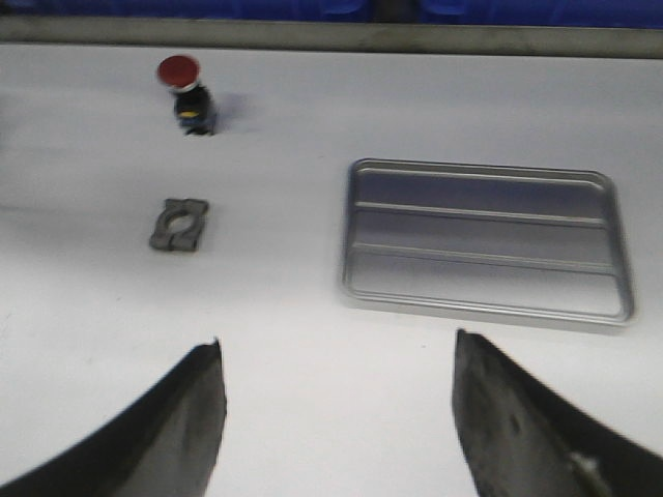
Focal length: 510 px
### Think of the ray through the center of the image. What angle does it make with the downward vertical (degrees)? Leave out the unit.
28

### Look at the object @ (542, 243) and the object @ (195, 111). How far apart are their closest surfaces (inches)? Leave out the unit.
6

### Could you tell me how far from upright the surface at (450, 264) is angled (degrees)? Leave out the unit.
83

